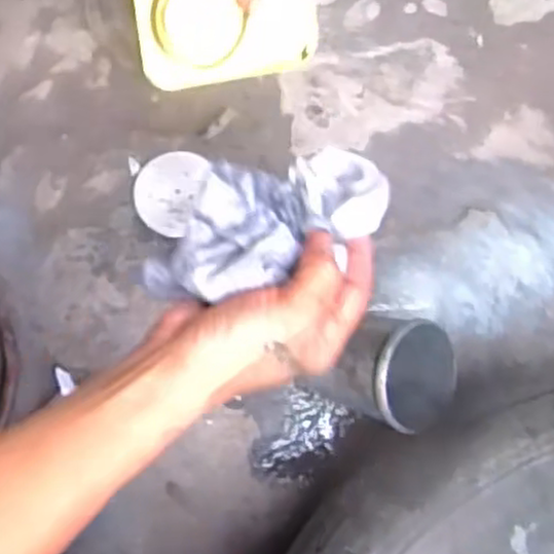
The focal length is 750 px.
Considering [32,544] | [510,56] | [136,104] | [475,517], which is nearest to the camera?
[32,544]

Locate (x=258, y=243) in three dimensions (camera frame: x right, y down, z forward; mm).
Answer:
(-11, -19, 423)

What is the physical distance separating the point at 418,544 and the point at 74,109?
0.462m

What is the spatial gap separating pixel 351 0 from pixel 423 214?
23.0 cm

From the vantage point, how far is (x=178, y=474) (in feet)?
2.099

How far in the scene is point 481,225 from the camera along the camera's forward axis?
2.316ft

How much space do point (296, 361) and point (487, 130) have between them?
0.424 m

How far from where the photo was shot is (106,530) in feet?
2.027

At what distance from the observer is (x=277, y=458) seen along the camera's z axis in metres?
0.647

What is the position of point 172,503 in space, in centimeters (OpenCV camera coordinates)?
(-8.7, 18.5, 63.2)

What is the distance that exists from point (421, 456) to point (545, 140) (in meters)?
0.371

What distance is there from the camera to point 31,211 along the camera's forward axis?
0.664m

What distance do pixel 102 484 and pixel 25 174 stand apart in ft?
1.265

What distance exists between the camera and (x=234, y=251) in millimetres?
427

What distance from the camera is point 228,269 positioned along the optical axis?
0.416 meters

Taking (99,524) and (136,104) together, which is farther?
(136,104)

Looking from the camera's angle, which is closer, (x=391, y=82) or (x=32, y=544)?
(x=32, y=544)

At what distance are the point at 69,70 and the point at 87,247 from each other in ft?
0.585

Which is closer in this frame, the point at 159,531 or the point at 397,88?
the point at 159,531

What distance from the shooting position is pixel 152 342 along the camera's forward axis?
0.412 meters

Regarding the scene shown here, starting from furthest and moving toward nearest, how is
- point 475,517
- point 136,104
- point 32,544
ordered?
point 136,104, point 475,517, point 32,544

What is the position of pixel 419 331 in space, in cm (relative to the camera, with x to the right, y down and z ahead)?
(10.7, 4.0, 58.7)

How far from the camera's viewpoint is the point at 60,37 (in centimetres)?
70.8
